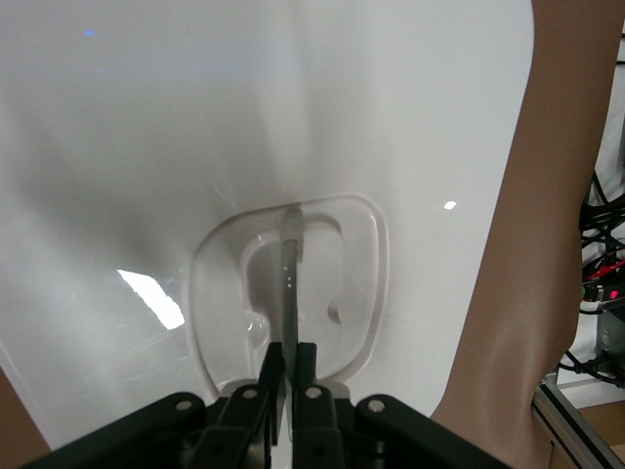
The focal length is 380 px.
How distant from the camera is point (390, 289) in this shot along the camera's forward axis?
0.25 m

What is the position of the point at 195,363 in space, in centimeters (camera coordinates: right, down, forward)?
(-6.9, 7.3, 21.9)

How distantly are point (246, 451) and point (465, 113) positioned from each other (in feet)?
0.76

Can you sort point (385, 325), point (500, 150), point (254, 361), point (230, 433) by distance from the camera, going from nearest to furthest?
point (230, 433) → point (254, 361) → point (385, 325) → point (500, 150)

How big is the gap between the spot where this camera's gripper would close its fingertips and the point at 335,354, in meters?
0.07

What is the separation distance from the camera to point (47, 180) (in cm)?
18.0

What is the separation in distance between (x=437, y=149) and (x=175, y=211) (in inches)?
6.34

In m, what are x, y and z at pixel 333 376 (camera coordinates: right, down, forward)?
(0.011, 0.084, 0.230)

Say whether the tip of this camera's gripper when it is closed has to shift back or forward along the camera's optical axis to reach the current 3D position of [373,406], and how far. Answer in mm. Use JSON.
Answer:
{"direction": "back", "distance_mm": 55}

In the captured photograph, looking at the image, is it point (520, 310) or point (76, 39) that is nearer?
point (76, 39)

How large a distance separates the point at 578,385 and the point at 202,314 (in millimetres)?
655

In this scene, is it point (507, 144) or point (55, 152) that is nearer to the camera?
point (55, 152)

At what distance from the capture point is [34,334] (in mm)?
206

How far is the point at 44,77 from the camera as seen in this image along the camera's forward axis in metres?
0.16

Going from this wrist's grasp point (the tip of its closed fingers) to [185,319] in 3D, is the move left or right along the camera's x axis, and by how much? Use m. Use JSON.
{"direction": "left", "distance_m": 0.065}

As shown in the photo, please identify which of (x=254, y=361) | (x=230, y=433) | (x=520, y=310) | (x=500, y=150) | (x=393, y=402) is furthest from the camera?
(x=520, y=310)

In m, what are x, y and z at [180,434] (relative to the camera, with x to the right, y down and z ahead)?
(-0.038, 0.055, 0.105)

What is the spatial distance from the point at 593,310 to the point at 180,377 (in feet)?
1.87

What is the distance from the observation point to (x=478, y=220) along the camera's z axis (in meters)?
0.27

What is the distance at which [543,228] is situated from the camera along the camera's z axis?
0.46 metres

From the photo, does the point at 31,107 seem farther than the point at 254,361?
No

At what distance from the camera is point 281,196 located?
209mm

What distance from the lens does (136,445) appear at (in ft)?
0.31

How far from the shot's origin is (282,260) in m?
0.18

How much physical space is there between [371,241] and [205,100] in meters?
0.12

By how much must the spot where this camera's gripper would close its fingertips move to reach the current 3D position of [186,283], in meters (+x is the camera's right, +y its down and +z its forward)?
(-0.063, -0.037, 0.049)
